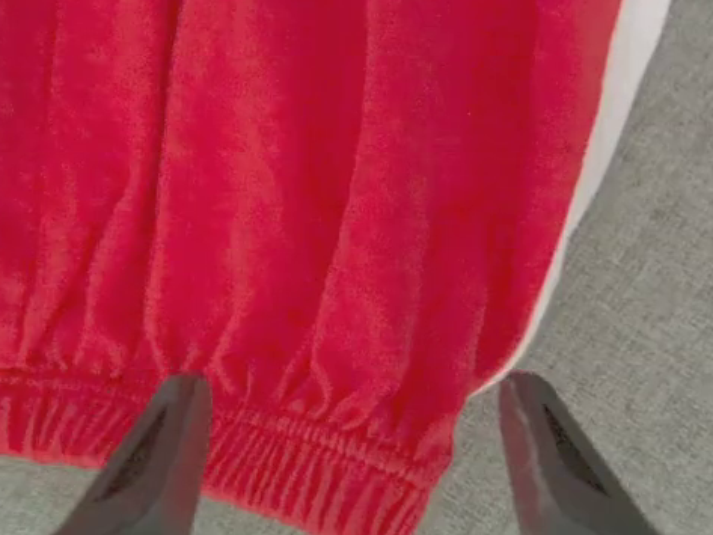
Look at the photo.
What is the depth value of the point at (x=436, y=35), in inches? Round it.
About 5in from the camera.
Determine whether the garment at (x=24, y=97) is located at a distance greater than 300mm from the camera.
no
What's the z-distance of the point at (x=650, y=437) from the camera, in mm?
Roughly 147mm from the viewpoint.
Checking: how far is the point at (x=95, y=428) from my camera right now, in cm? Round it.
Depth: 14cm.
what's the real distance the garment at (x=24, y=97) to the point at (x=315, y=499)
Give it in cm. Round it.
The distance is about 9cm.
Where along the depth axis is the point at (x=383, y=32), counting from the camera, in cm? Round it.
I'd say 13cm.
